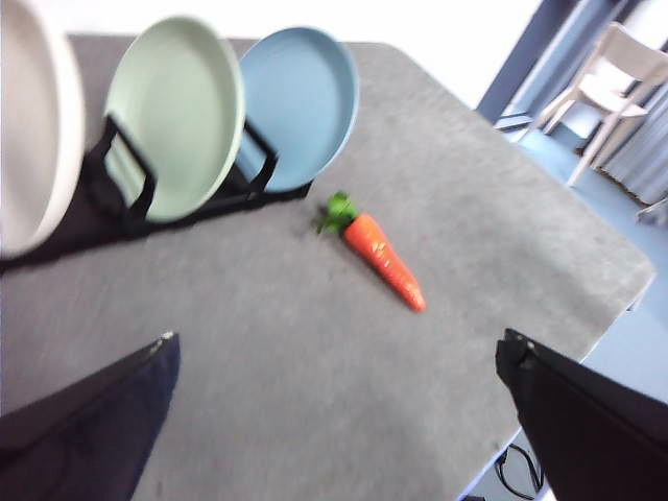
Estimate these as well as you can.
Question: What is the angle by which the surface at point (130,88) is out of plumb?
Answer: Approx. 25 degrees.

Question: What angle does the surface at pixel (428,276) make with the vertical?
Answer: Approx. 90 degrees.

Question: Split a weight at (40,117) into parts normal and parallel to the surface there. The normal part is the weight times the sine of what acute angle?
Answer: Approx. 20 degrees.

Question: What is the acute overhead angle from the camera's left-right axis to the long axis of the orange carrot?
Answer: Approx. 40 degrees.

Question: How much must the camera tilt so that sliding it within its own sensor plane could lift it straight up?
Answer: Approx. 43 degrees.

